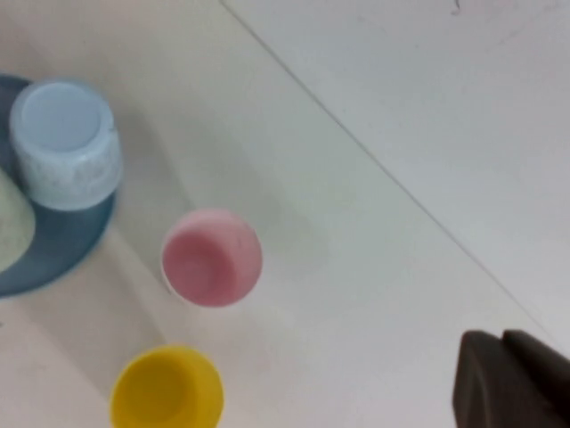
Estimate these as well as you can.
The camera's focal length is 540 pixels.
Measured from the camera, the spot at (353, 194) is 54.8 cm away.
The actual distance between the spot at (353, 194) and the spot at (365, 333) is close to 13.9 cm.
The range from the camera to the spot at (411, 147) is 58.3 cm.
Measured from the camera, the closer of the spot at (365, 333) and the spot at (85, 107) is the spot at (85, 107).
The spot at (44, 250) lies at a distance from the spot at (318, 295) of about 24.1 cm.
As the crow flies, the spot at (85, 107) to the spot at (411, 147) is 36.0 cm.
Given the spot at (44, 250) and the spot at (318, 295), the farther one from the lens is the spot at (318, 295).
